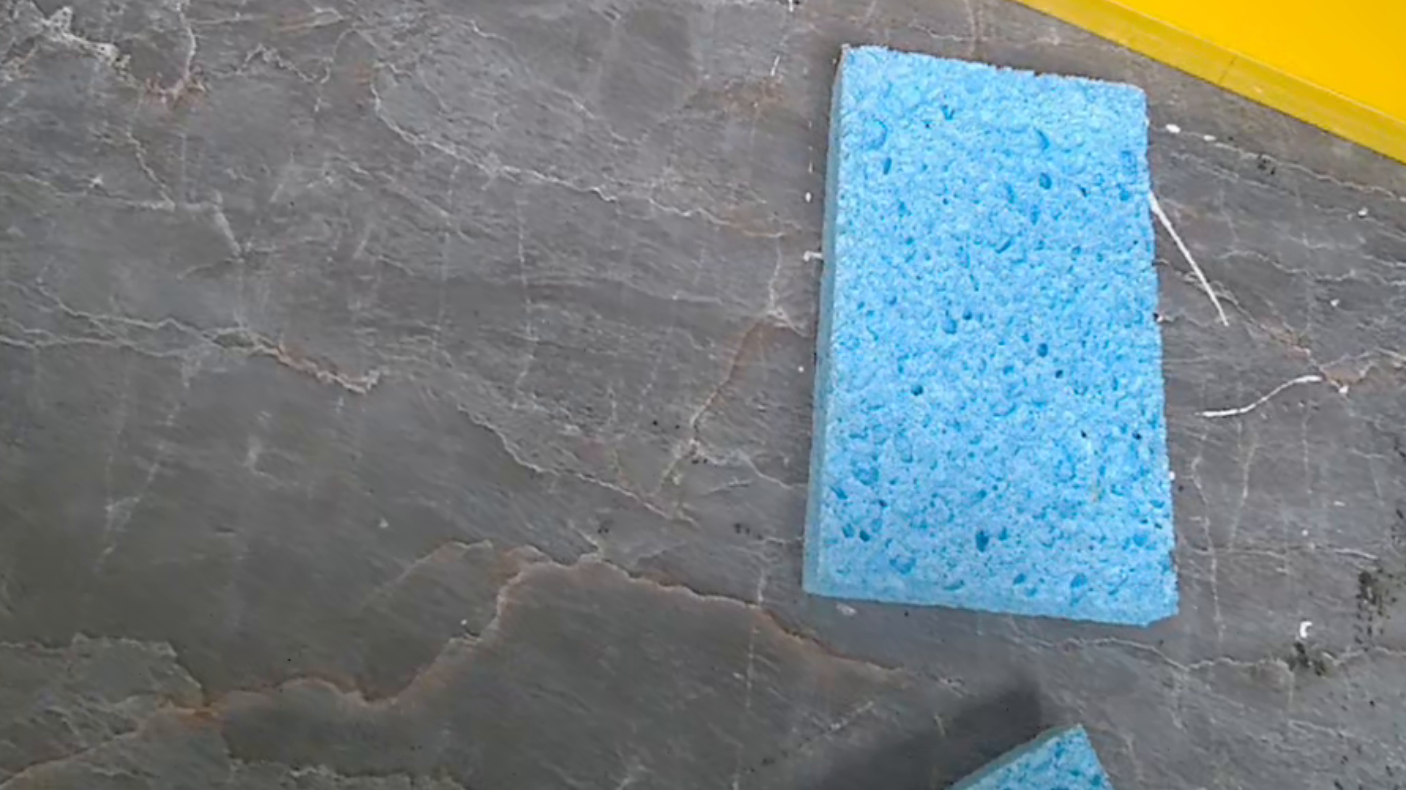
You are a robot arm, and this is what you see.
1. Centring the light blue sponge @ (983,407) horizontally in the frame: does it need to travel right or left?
Left.
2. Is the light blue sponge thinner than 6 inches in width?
Yes.
